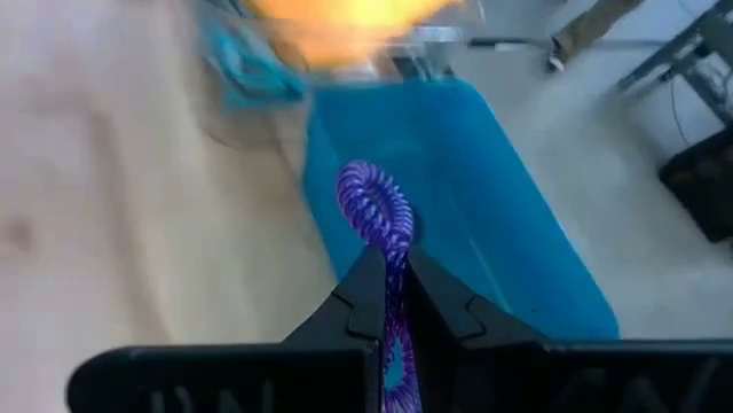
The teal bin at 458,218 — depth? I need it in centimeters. about 28.0 centimeters
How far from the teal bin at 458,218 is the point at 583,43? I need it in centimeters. about 277.0 centimeters
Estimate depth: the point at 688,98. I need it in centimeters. about 239.1 centimeters
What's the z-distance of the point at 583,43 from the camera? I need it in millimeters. about 2435 millimeters
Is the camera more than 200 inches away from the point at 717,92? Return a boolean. false
